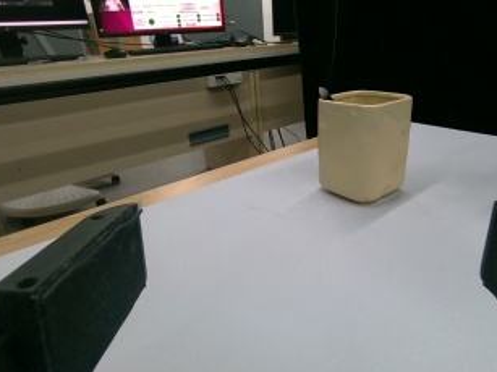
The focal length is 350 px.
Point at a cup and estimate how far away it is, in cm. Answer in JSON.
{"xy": [365, 117], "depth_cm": 34.9}
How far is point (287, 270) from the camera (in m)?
0.293
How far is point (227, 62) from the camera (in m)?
1.300
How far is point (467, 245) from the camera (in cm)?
31.1
